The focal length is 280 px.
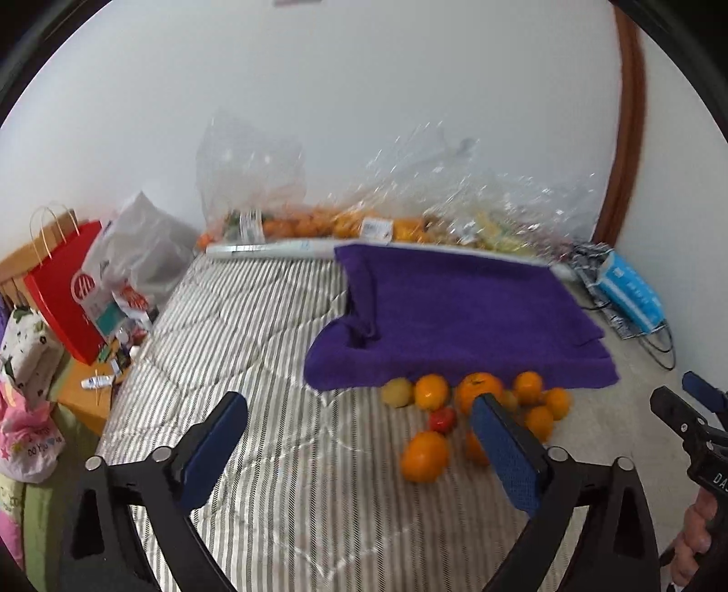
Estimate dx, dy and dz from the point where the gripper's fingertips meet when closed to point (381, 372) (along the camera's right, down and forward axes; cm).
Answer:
(1.9, 1.7, 12.2)

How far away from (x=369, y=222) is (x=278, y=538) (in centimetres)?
45.3

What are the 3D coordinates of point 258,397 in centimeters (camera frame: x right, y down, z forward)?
(-9.7, 7.8, 24.6)

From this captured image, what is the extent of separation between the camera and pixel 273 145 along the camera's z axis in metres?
0.29

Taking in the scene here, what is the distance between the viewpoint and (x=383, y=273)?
388mm

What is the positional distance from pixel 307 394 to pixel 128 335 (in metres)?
0.53

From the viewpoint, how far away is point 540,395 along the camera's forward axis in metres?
0.23

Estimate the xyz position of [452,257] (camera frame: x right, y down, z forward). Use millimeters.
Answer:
(138, -86, 394)

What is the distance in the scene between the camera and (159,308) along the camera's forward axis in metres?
0.46

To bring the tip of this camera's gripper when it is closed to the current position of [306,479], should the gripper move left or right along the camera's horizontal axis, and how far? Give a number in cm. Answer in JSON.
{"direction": "left", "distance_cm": 4.2}

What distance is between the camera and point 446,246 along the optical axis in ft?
1.39

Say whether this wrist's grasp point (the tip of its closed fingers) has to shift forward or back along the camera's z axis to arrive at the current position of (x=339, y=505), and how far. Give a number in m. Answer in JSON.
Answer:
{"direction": "forward", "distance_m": 0.046}

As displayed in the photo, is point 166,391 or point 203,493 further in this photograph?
point 166,391

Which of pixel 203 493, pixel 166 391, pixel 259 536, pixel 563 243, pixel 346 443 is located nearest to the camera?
pixel 203 493

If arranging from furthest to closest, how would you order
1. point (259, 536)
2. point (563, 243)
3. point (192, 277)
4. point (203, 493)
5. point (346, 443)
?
point (563, 243), point (192, 277), point (346, 443), point (259, 536), point (203, 493)

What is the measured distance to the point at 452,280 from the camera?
1.288 feet

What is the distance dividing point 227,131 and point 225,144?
16 mm

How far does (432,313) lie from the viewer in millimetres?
338

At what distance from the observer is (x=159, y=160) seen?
1.353ft

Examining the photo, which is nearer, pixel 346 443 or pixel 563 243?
pixel 346 443

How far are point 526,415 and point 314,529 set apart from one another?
8.49 inches

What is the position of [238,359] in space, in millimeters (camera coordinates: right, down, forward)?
(-132, 48, 281)

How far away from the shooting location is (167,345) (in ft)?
0.94

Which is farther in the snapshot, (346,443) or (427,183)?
(427,183)

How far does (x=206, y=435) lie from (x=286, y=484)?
14.7 cm

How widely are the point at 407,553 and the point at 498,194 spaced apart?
0.54m

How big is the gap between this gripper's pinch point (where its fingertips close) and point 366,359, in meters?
0.11
